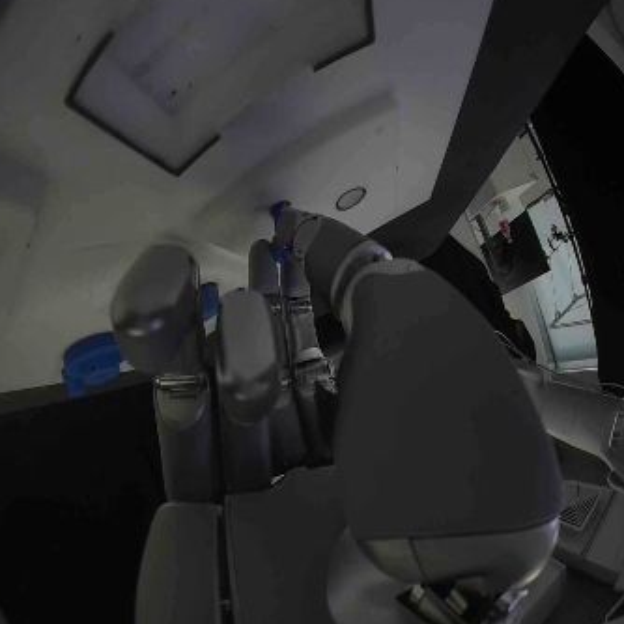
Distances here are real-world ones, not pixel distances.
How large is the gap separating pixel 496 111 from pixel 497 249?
1.747 metres

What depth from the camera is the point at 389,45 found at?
0.230ft

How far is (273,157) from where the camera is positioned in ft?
0.336

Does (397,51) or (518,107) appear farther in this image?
(518,107)

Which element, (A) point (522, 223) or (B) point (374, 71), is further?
(A) point (522, 223)

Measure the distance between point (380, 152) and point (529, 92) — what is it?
0.446ft

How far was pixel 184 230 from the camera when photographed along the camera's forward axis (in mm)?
120

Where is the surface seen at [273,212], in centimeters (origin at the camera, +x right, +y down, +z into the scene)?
(-2.2, -4.4, 13.6)

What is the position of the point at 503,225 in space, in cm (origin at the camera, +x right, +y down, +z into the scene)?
(122.1, -46.5, 128.4)

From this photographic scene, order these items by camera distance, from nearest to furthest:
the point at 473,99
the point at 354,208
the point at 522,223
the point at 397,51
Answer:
1. the point at 397,51
2. the point at 473,99
3. the point at 354,208
4. the point at 522,223

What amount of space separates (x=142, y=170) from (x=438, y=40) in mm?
122

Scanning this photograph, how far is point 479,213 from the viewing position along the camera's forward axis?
137.3 cm

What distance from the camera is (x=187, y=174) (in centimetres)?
9.2

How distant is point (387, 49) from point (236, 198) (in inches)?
3.32

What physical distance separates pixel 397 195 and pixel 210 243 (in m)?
0.149

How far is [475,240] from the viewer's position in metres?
1.382

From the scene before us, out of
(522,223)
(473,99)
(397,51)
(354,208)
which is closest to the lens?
(397,51)

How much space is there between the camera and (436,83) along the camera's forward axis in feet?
0.306

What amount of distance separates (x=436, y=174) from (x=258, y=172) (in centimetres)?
16.5

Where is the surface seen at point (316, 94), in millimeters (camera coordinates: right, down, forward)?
(0, -65, 82)

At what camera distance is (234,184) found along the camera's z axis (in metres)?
0.107

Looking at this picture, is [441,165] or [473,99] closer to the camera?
[473,99]

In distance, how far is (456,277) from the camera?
126.4 centimetres
